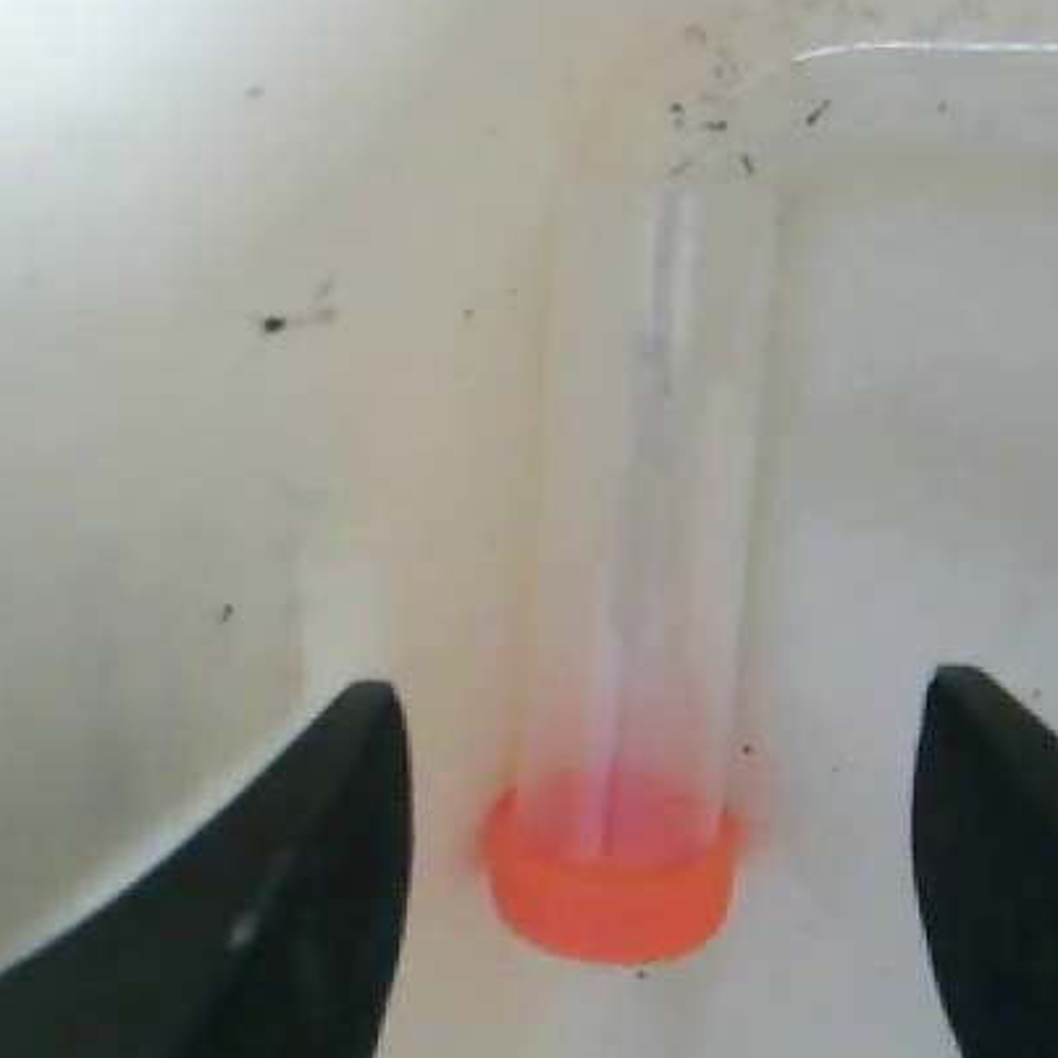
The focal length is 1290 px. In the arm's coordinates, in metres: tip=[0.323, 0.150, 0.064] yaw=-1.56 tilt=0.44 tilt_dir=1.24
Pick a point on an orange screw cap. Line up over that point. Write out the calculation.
Orange screw cap: at (610, 870)
Spot straight below the gripper: (833, 571)
Offset right in the image: about -0.023 m
Offset up in the image: about -0.039 m
Image right, in the arm's axes = (cos(yaw), sin(yaw)) = (cos(-1.56), sin(-1.56)) = (0.011, -1.000)
Image up, in the arm's axes = (-sin(yaw), cos(yaw)) = (1.000, 0.011)
Move = offset right * image right + offset up * image up = -0.023 * (0.011, -1.000) + (-0.039) * (1.000, 0.011) = (-0.039, 0.023) m
Goal = tip + move = (0.323, 0.150) + (-0.039, 0.023) = (0.284, 0.173) m
Distance to move = sqrt((-0.039)^2 + 0.023^2) = 0.045 m
Lined up before the move (within 0.02 m)? 0.045 >= 0.02, so no
